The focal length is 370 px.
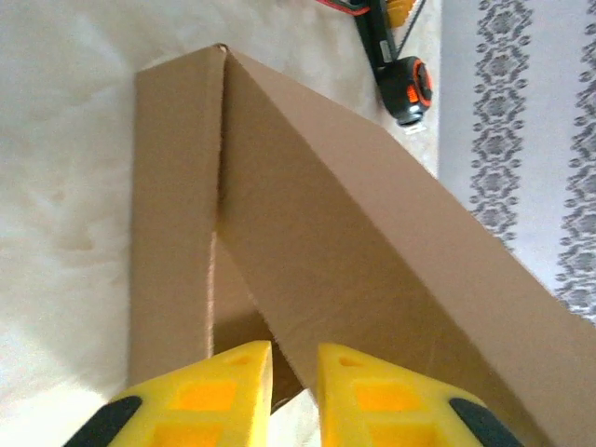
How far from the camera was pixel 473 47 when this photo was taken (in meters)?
0.567

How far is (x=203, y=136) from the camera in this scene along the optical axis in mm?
124

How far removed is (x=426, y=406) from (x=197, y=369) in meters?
0.044

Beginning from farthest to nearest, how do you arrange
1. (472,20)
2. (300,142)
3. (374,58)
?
(472,20), (374,58), (300,142)

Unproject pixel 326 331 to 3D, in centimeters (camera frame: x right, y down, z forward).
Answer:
(1.0, 3.0, 10.5)

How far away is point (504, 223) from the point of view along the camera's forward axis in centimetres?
60.0

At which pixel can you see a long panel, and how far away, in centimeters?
[372,242], 9.7 centimeters

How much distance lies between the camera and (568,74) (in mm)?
511

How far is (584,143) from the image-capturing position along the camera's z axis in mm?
518

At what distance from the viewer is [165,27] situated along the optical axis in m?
0.161

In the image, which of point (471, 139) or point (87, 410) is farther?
point (471, 139)

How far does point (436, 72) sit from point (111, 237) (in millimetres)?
514

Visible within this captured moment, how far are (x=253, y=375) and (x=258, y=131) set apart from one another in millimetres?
75

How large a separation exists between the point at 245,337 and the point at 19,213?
13.2 centimetres

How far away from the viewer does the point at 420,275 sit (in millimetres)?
91

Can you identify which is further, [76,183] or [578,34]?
[578,34]

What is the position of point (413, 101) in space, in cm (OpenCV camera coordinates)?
(11.1, -11.4, 33.3)

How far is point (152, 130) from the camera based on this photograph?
0.143 m
